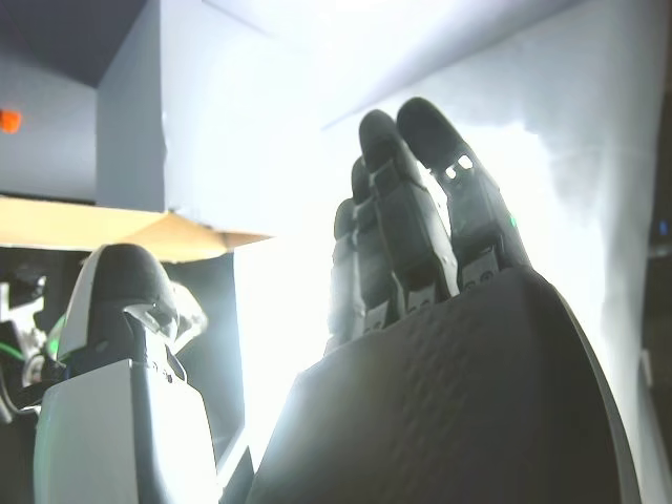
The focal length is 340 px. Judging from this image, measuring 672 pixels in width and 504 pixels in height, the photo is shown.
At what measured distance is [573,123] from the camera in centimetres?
27.9

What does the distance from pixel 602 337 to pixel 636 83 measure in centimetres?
20.7

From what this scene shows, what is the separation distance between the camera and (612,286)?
0.278m

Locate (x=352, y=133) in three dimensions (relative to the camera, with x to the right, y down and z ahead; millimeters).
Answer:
(-10, -181, 467)

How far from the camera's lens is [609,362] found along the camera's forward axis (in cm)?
27.8

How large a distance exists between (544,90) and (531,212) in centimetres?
10.7

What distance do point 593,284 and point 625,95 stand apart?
15.2 cm

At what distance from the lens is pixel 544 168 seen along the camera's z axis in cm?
28.9

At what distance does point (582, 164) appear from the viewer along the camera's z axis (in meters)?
0.273

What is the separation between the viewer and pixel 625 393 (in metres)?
0.285

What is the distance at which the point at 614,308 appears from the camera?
0.280 m

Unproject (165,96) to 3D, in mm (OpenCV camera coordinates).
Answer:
(-130, -115, 231)

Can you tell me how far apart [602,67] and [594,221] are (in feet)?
0.410

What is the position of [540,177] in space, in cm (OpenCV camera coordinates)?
(15.2, -7.6, 29.1)

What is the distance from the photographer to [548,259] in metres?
0.287

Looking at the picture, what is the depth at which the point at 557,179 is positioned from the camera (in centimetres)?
28.3
